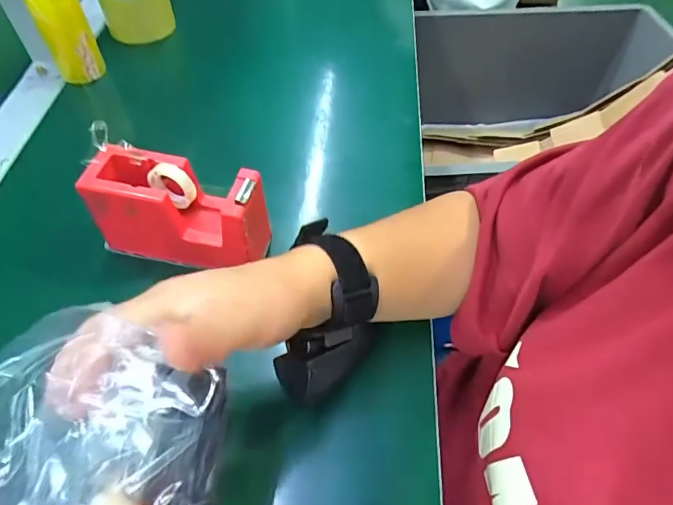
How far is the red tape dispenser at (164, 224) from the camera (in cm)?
36.4
